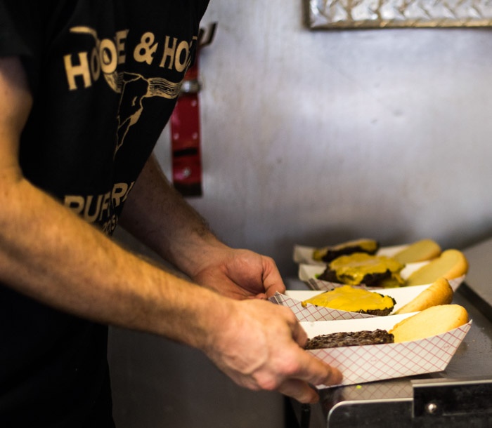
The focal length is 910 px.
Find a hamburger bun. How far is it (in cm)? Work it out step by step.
Position in the image: (429, 323)
Edges: (390, 333), (466, 311)
Size in the image = √((466 - 390)² + (333 - 311)²) = 79 px
Actual size ≈ 8.4 cm
Depth = focal length × actual size / size in the image = 910 × 8.4 / 79 = 96.8 cm
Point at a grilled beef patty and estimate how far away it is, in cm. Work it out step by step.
Position in the image: (350, 339)
Edges: (306, 344), (393, 336)
Size in the image = √((393 - 306)² + (344 - 336)²) = 87 px
Actual size ≈ 9.0 cm
Depth = focal length × actual size / size in the image = 910 × 9.0 / 87 = 94.1 cm
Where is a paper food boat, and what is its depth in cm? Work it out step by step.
Position in the image: (324, 285)
Edges: (299, 276), (464, 275)
Size in the image = √((464 - 299)² + (276 - 275)²) = 165 px
Actual size ≈ 23.2 cm
Depth = focal length × actual size / size in the image = 910 × 23.2 / 165 = 128.0 cm
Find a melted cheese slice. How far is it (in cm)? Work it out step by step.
Position in the image: (351, 299)
Edges: (301, 302), (394, 302)
Size in the image = 394 - 301 = 93 px
Actual size ≈ 10.9 cm
Depth = focal length × actual size / size in the image = 910 × 10.9 / 93 = 106.7 cm
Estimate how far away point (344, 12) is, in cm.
137.7
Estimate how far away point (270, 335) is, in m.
0.817
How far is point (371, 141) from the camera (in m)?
1.465
